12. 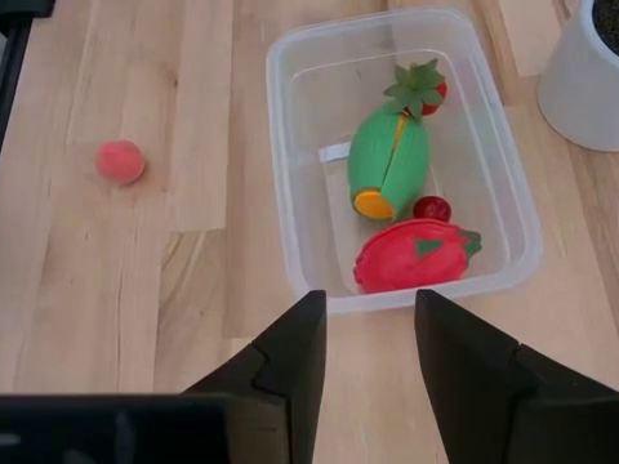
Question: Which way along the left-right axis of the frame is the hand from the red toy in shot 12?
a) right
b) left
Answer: b)

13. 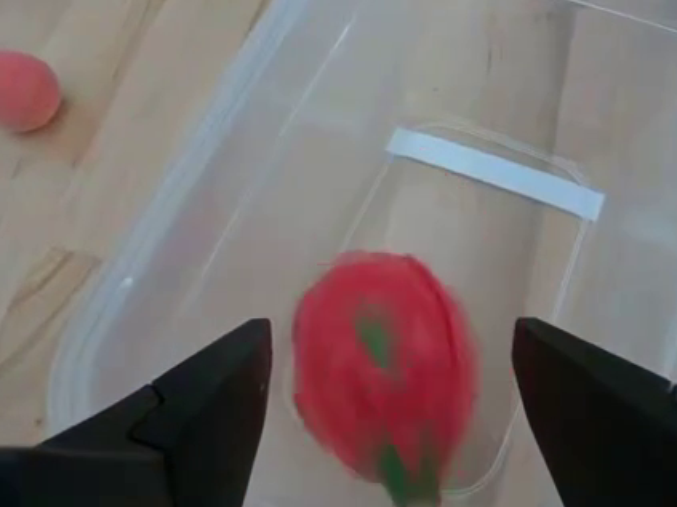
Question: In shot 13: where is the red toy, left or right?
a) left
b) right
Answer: a)

